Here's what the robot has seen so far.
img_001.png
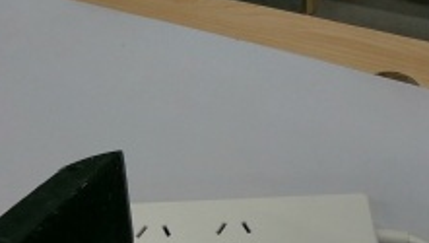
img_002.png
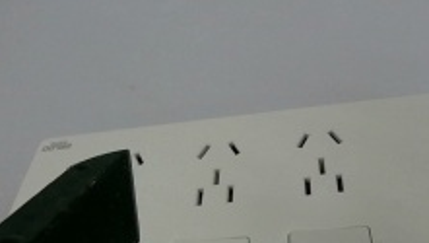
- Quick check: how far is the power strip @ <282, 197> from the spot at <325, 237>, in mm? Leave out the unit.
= 24
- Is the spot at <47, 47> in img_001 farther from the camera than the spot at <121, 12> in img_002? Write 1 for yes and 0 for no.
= 1
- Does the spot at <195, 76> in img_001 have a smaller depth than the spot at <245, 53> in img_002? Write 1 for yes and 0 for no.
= 0
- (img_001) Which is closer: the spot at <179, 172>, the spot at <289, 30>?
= spot at <179, 172>
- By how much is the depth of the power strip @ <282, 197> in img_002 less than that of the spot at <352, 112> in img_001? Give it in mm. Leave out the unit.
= 153
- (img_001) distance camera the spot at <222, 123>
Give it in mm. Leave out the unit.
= 326
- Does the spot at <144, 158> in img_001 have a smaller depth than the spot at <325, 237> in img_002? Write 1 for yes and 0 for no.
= 0
